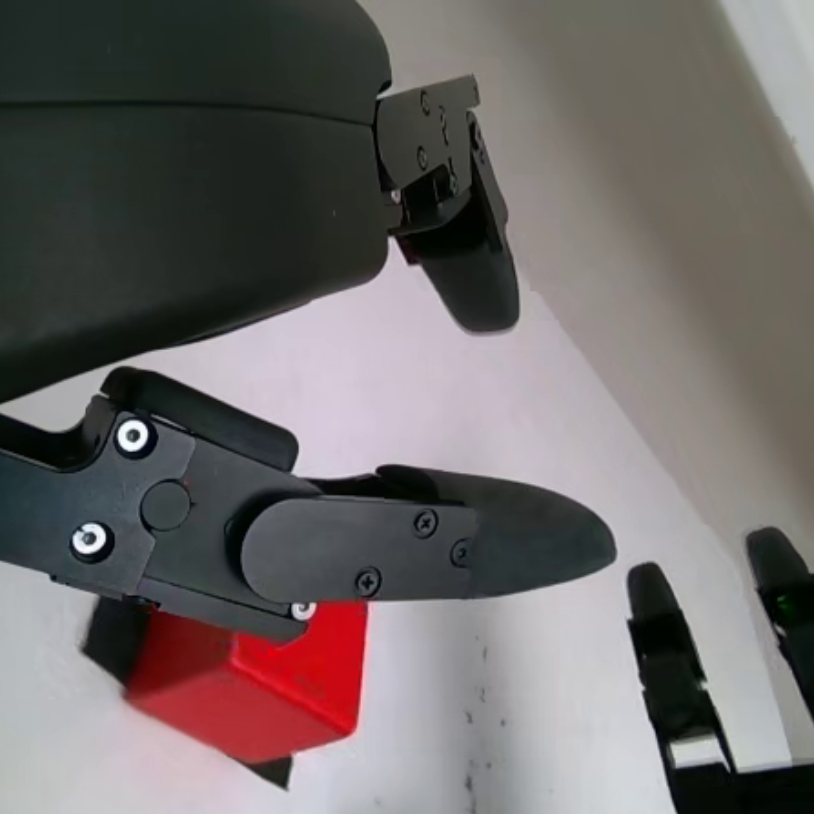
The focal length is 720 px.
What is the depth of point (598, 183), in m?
0.52
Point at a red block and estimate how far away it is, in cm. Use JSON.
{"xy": [254, 683], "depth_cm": 17.4}
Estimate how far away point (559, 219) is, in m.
0.55
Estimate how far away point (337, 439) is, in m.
0.31
